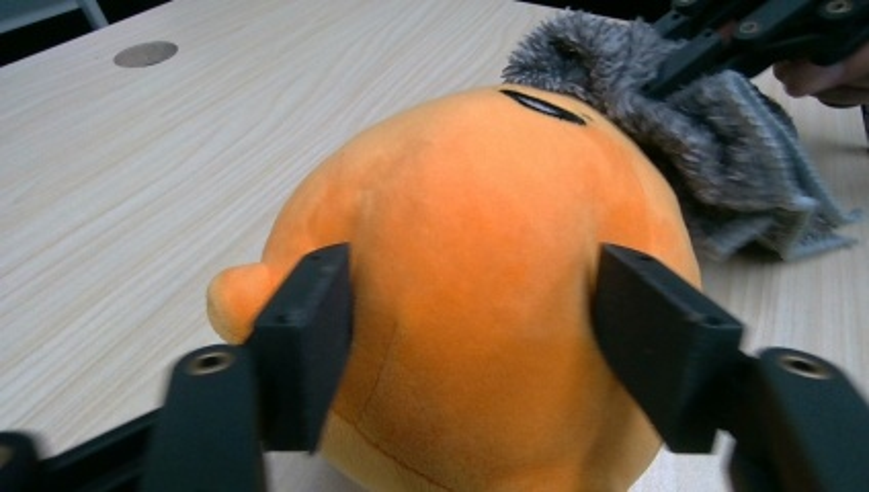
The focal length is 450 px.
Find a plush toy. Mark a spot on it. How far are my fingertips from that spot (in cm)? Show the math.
Where the fingertips would meet: at (474, 271), depth ≈ 11.2 cm
Plush toy: at (482, 255), depth ≈ 8.6 cm
Forward = object depth - fingertip depth = 8.6 - 11.2 = -2.6 cm
Right of the fingertips ≈ -0.1 cm
Down from the fingertips ≈ -0.5 cm
Distance = sqrt(forward^2 + right^2 + down^2) = sqrt((-2.6)^2 + (-0.1)^2 + (-0.5)^2) = 2.6 cm
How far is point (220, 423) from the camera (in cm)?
5.2
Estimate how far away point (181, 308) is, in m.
0.194
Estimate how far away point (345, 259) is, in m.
0.088
